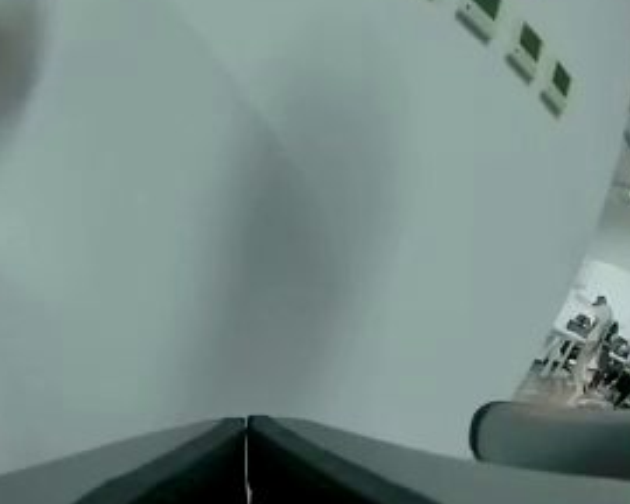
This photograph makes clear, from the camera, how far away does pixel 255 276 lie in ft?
1.468

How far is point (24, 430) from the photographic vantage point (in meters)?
0.360

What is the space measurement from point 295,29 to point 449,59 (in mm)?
246

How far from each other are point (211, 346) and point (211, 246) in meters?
0.141

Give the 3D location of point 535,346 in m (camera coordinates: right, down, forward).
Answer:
(0.565, 0.233, 0.833)

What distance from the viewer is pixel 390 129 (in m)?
0.475

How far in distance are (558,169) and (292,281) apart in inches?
24.22

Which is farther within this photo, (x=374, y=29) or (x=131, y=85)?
(x=374, y=29)

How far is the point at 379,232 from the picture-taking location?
0.513 meters

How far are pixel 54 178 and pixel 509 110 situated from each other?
0.689 meters

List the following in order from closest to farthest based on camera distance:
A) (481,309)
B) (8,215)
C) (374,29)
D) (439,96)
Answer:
(8,215) → (374,29) → (439,96) → (481,309)

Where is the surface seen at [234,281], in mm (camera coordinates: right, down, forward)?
(-102, 37, 437)

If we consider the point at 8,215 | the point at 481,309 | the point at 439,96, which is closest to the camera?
the point at 8,215

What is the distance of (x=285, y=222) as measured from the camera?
0.445 metres

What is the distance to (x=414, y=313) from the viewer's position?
1.943ft

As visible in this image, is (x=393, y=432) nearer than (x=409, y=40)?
No

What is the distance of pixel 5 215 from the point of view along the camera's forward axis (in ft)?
0.970

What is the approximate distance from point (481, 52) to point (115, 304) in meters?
0.650

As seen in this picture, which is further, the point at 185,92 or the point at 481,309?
the point at 481,309

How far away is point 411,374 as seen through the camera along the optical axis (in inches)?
25.18

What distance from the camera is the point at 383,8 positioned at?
421mm

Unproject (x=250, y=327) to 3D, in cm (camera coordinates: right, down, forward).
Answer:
(-8.6, 10.4, 46.6)

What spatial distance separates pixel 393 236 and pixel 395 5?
324 millimetres
